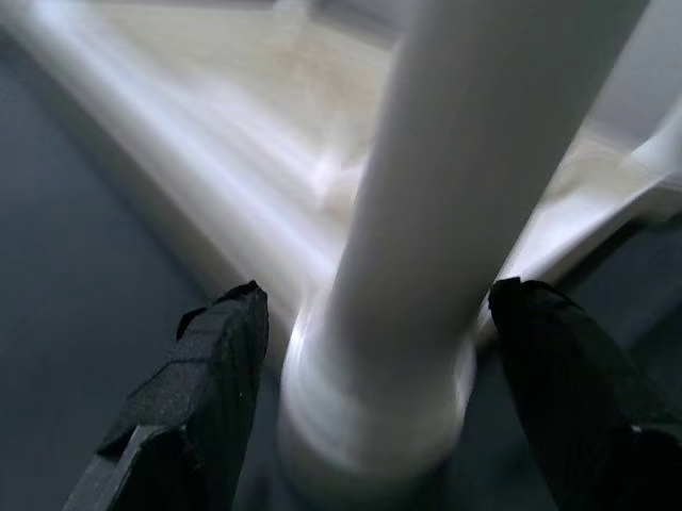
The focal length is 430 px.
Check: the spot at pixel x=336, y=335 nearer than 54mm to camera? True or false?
false

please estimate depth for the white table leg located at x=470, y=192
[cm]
Roughly 7.1cm.

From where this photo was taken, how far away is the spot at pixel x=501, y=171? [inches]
The spot at pixel x=501, y=171 sits about 2.7in away.

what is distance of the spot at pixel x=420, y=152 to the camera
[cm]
Depth: 7.0cm.

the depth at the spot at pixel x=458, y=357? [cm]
10.5cm.

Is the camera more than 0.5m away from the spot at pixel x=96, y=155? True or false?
false

